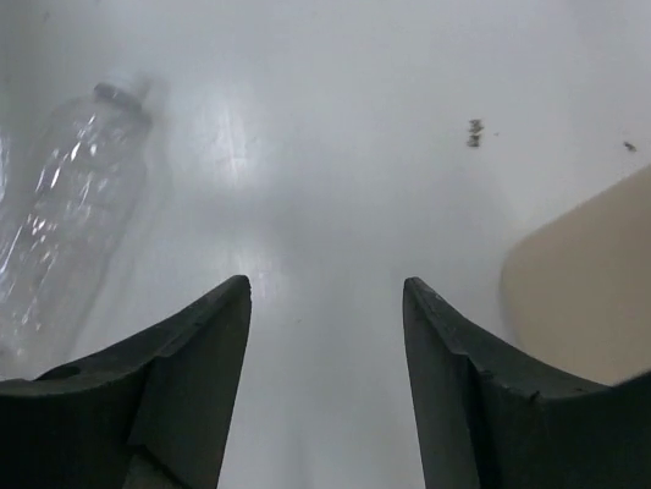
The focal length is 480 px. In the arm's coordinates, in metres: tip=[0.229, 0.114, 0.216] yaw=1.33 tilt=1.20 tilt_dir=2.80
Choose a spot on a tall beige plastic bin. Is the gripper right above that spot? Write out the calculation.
Tall beige plastic bin: pixel (613, 290)
Where the gripper would land: (265, 340)
Offset right in the picture ≈ 0.177 m
Offset up in the picture ≈ 0.021 m
Picture right, in the arm's axes = (cos(yaw), sin(yaw)) = (cos(1.33), sin(1.33)) = (0.238, 0.971)
Picture up, in the arm's axes = (-sin(yaw), cos(yaw)) = (-0.971, 0.238)
Move = offset right × picture right + offset up × picture up = 0.177 × (0.238, 0.971) + 0.021 × (-0.971, 0.238) = (0.022, 0.177) m
Goal = tip + move = (0.229, 0.114) + (0.022, 0.177) = (0.251, 0.291) m
Distance to move = √(0.022² + 0.177²) = 0.178 m
Lined up (within 0.02 m)? 0.178 ≥ 0.02, so no
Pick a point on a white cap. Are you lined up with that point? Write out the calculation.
White cap: pixel (130, 82)
Where the gripper would land: (265, 340)
Offset right in the picture ≈ -0.106 m
Offset up in the picture ≈ 0.169 m
Picture right, in the arm's axes = (cos(yaw), sin(yaw)) = (cos(1.33), sin(1.33)) = (0.238, 0.971)
Picture up, in the arm's axes = (-sin(yaw), cos(yaw)) = (-0.971, 0.238)
Move = offset right × picture right + offset up × picture up = -0.106 × (0.238, 0.971) + 0.169 × (-0.971, 0.238) = (-0.189, -0.063) m
Goal = tip + move = (0.229, 0.114) + (-0.189, -0.063) = (0.040, 0.051) m
Distance to move = √((-0.189)² + (-0.063)²) = 0.199 m
Lined up (within 0.02 m)? 0.199 ≥ 0.02, so no
